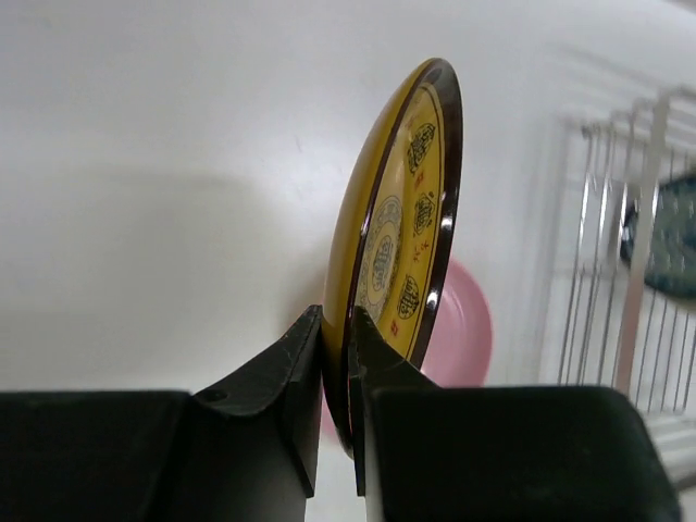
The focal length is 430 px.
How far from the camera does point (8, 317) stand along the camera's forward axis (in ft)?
0.959

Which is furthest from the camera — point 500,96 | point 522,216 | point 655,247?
point 655,247

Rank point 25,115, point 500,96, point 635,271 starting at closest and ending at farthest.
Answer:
point 25,115 → point 635,271 → point 500,96

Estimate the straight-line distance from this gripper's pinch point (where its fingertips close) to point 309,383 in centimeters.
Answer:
5.7

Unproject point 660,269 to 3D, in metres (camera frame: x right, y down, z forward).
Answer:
(0.376, 0.002, 0.511)

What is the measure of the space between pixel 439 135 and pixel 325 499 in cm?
36.9

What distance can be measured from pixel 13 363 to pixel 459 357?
1.246 ft

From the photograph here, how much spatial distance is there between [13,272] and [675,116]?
0.767 meters

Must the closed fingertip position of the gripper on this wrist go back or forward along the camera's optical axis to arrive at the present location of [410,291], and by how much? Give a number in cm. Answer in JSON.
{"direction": "forward", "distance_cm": 6.9}

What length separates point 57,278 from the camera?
0.302 m

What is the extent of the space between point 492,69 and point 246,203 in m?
0.295

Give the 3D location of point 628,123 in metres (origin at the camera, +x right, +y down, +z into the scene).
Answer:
(0.355, -0.184, 0.540)

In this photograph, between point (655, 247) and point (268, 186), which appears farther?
point (655, 247)

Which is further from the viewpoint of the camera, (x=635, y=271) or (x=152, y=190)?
(x=635, y=271)

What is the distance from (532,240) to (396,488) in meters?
0.507

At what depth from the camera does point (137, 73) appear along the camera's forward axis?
30.8cm

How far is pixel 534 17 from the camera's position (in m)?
0.458

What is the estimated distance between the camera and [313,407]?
99 millimetres

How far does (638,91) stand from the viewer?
0.542 metres

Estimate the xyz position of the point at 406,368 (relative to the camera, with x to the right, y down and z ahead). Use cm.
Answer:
(1.1, 2.1, 8.9)

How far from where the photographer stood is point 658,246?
0.514 m

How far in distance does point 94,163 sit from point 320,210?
17.6 centimetres

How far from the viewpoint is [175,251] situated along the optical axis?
33.2 cm

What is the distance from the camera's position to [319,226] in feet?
1.245

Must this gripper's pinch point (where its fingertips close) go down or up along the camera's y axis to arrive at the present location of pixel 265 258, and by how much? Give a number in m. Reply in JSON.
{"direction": "up", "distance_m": 0.024}

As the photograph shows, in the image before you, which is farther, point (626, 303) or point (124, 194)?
point (626, 303)

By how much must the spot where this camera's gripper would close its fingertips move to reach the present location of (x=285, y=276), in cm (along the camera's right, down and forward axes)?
(-5.1, -0.8, 22.3)
